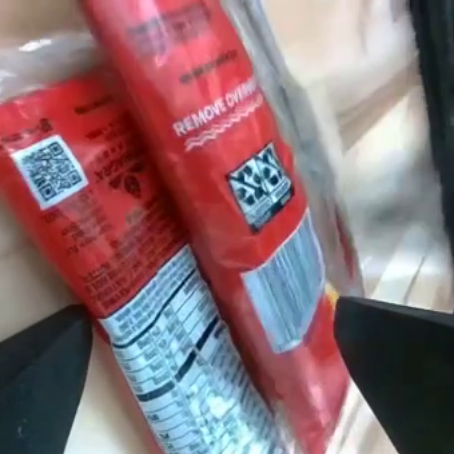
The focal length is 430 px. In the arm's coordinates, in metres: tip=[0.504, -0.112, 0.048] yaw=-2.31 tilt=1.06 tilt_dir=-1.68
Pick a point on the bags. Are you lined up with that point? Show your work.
Bags: pixel (195, 227)
Spot straight below the gripper: (211, 319)
Gap right in the picture ≈ -0.013 m
Gap up in the picture ≈ 0.020 m
Picture right, in the arm's axes = (cos(yaw), sin(yaw)) = (cos(-2.31), sin(-2.31)) = (-0.674, -0.739)
Picture up, in the arm's axes = (-sin(yaw), cos(yaw)) = (0.739, -0.674)
Move = gap right * picture right + gap up * picture up = -0.013 * (-0.674, -0.739) + 0.020 * (0.739, -0.674) = (0.024, -0.004) m
New position = tip + move = (0.504, -0.112) + (0.024, -0.004) = (0.528, -0.116) m
Distance to move = sqrt(0.024^2 + (-0.004)^2) = 0.024 m
Lined up (within 0.02 m)? 0.024 >= 0.02, so no
